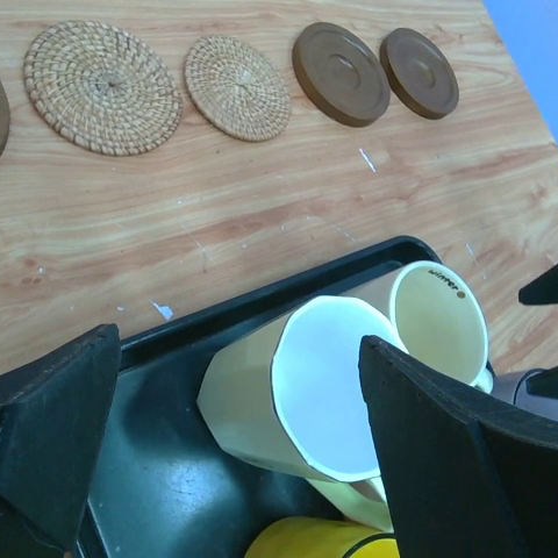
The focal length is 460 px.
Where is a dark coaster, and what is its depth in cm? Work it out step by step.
Position in the image: (340, 72)
Opposite edges: (302, 33), (378, 116)
Size in the image = √((378 - 302)² + (116 - 33)²) = 113 px
Physical size ≈ 10.5 cm
Depth = focal length × physical size / size in the image = 460 × 10.5 / 113 = 42.7 cm
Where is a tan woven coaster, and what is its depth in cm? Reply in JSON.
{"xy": [99, 86], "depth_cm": 31.1}
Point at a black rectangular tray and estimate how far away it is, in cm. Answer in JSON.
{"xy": [171, 496], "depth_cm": 26.0}
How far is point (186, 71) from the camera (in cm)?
34.8
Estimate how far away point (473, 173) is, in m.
0.501
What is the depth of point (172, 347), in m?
0.282
